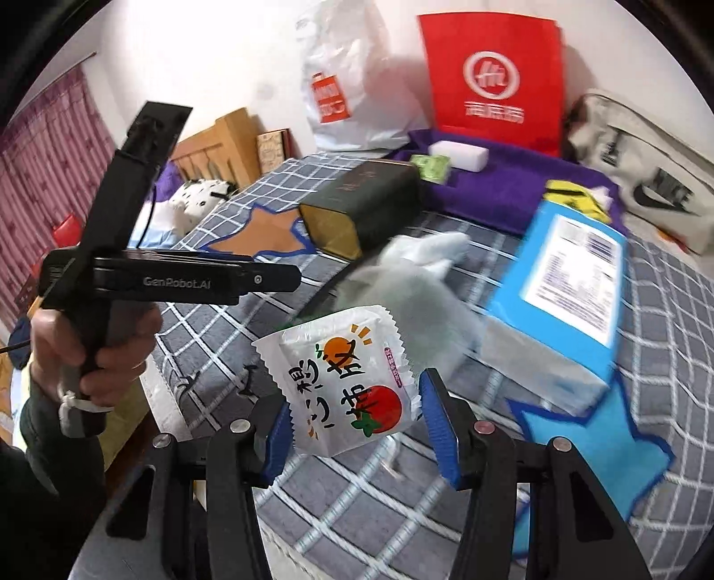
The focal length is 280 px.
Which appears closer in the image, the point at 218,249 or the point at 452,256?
the point at 452,256

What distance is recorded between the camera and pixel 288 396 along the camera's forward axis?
0.104 metres

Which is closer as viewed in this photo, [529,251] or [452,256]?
[529,251]

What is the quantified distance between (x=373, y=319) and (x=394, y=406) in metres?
0.038

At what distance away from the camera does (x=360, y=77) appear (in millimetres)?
333

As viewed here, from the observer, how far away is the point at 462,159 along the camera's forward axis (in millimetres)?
348

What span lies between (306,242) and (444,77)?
0.366 meters

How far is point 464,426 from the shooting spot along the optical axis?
73 millimetres

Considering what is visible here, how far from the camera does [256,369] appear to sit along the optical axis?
0.211 m

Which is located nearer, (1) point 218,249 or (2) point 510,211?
(2) point 510,211

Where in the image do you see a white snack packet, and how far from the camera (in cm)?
[343, 379], 10.7 cm

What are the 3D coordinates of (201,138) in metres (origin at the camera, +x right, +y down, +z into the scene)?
(-0.713, -0.729, 0.897)

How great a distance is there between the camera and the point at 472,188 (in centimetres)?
32.3

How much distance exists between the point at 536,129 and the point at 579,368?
390 mm

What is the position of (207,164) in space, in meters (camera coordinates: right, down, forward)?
(-0.771, -0.690, 1.081)

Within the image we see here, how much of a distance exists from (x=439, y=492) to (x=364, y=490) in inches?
1.78

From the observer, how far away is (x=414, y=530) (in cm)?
11.7

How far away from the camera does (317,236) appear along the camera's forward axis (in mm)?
286
